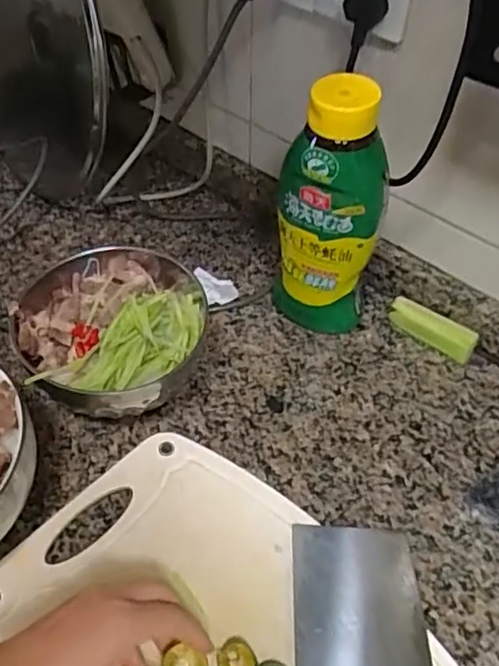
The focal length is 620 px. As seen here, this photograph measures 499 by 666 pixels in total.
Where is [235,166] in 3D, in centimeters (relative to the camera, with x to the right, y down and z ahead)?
(-1.7, -19.2, 72.4)

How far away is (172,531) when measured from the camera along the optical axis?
49.1 cm

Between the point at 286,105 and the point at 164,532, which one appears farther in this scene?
the point at 286,105

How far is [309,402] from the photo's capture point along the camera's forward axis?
0.583m

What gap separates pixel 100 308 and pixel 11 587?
0.820ft

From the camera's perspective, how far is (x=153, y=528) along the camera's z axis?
1.618 feet

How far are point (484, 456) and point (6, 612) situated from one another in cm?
41.6

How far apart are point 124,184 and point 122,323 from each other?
0.321m

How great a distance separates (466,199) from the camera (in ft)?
1.828

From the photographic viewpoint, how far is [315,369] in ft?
1.993

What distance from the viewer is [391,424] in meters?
0.569

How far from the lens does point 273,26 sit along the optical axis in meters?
0.581

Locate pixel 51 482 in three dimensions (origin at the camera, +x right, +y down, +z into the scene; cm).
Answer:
(-17.7, 13.3, 53.0)

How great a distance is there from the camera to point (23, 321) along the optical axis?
0.553m

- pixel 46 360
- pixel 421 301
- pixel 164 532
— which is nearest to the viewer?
pixel 164 532

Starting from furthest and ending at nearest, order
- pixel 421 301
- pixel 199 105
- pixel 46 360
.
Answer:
1. pixel 199 105
2. pixel 421 301
3. pixel 46 360

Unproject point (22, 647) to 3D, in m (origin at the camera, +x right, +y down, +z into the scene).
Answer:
(-0.129, 0.178, 0.331)

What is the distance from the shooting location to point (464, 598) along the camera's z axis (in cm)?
47.3

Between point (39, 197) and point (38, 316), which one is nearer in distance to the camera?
point (38, 316)

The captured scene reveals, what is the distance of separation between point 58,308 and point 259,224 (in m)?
0.290

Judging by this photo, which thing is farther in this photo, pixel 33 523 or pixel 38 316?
pixel 38 316

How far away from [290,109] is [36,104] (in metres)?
0.430

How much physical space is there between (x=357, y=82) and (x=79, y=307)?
303 millimetres
